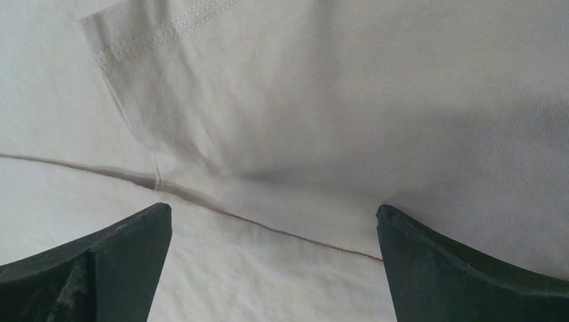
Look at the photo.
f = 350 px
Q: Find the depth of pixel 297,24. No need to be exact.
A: 14 centimetres
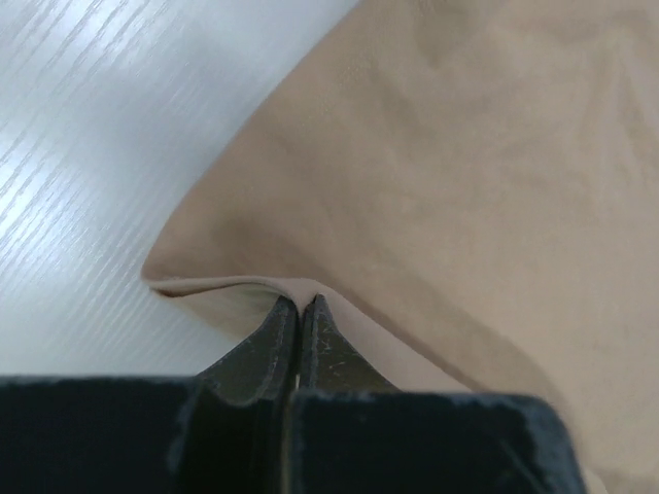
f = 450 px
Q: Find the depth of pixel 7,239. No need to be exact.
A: 18 centimetres
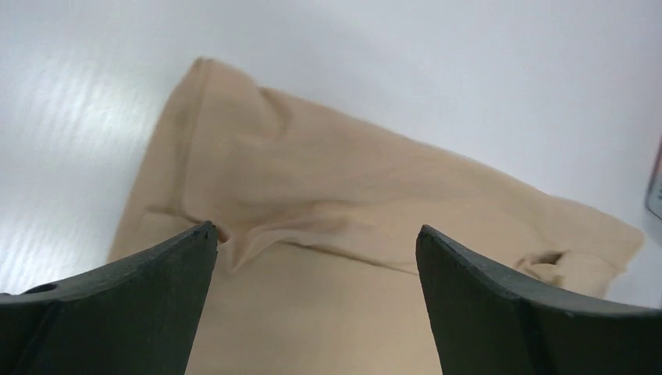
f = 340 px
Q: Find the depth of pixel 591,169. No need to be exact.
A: 46 centimetres
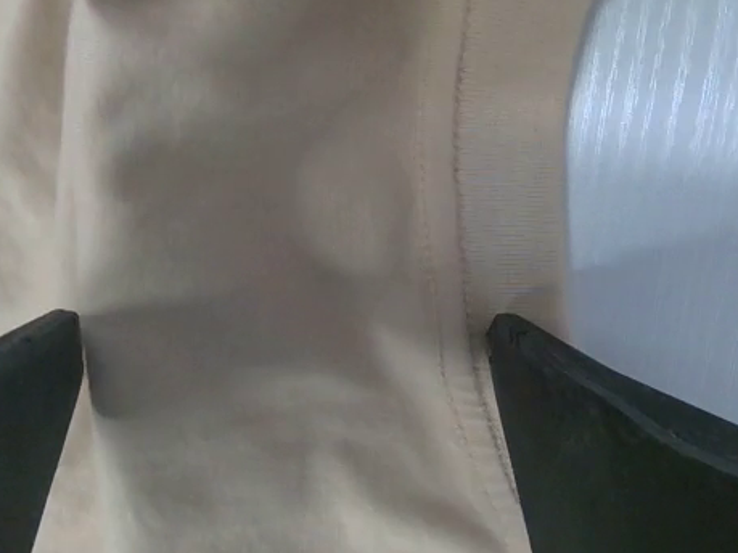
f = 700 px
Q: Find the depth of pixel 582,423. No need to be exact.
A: 10 centimetres
